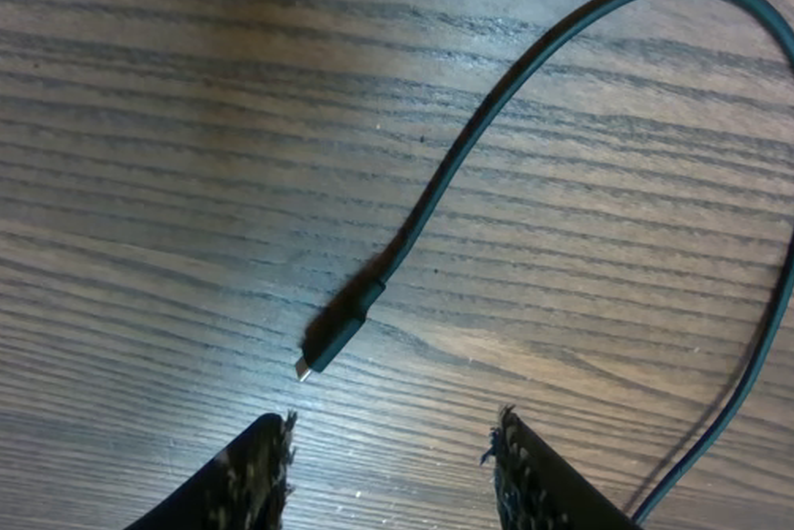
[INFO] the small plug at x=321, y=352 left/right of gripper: left
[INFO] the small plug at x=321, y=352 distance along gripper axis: 6.9 cm
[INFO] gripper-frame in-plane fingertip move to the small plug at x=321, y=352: 2.5 cm left, then 2.9 cm down
